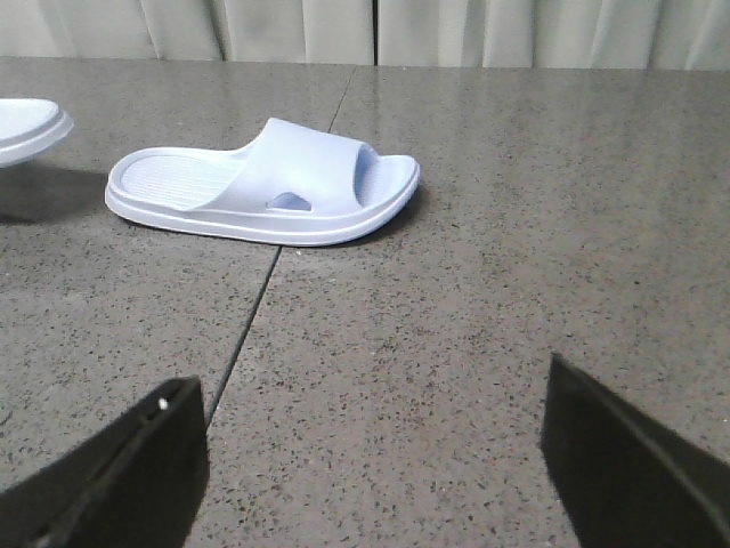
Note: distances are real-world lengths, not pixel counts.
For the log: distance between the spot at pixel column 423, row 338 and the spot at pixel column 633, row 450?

243mm or so.

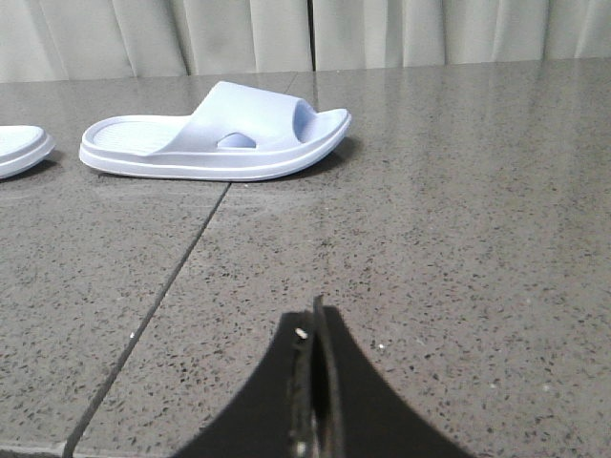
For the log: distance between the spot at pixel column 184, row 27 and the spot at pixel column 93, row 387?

639mm or so.

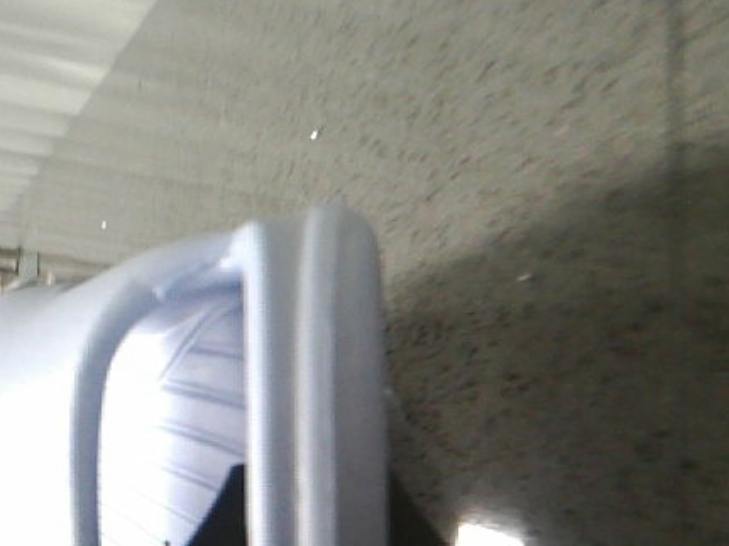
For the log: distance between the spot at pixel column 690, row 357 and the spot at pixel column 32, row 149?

1057mm or so.

